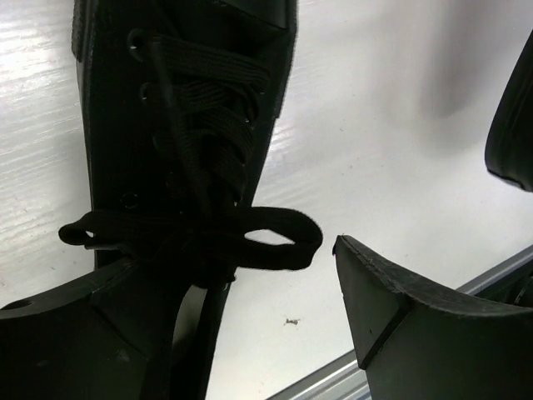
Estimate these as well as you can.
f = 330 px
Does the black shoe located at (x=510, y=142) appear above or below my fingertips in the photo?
Above.
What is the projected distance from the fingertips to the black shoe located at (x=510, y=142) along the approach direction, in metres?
0.048m.
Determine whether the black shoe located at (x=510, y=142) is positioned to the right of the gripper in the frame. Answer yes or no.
Yes.
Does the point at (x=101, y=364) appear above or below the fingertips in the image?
Below.
